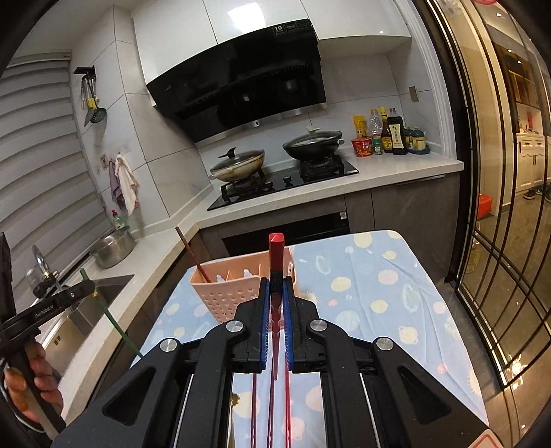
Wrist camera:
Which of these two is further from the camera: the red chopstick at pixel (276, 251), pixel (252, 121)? pixel (252, 121)
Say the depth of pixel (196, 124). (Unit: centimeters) 115.1 cm
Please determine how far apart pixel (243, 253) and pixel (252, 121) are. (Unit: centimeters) 79.9 cm
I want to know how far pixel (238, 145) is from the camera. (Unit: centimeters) 133.3 cm
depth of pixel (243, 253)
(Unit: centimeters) 103.5 cm
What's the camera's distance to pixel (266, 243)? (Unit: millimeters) 995 mm
